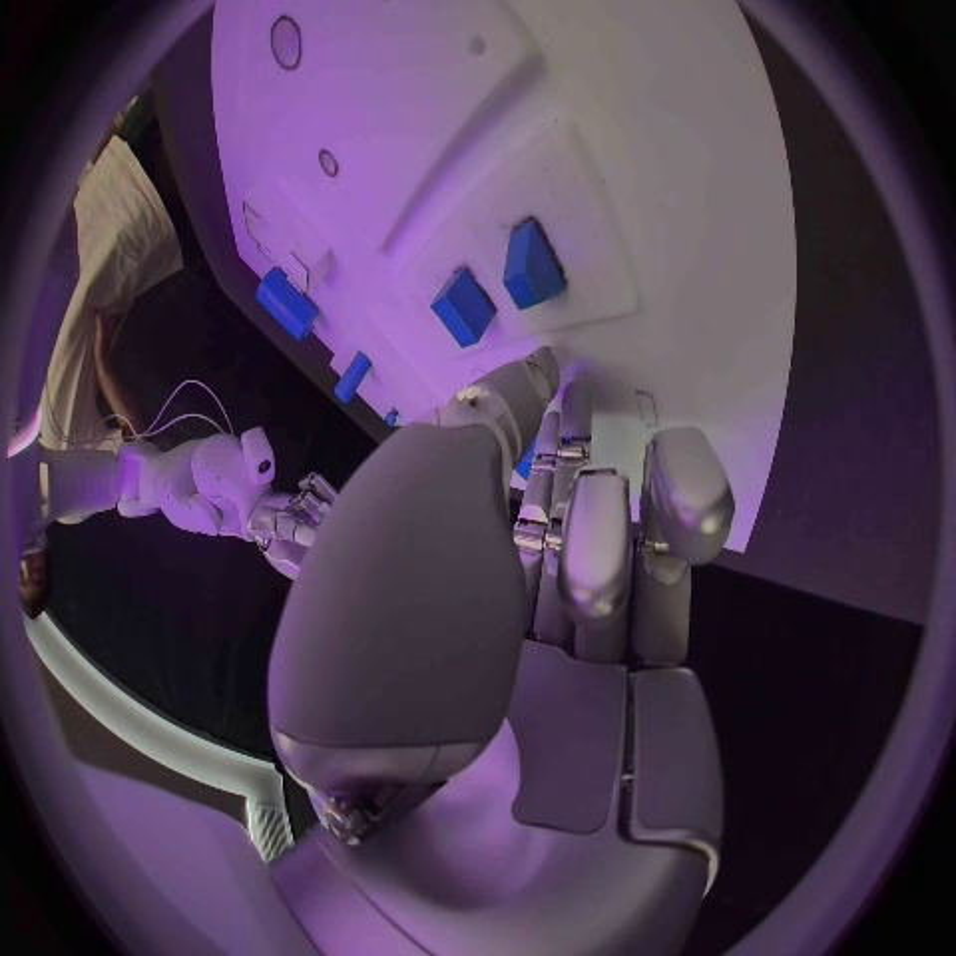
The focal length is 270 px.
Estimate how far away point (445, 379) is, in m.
0.197
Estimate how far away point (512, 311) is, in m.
0.106
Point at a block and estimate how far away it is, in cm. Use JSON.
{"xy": [532, 269], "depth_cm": 7.2}
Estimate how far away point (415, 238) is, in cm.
10.5
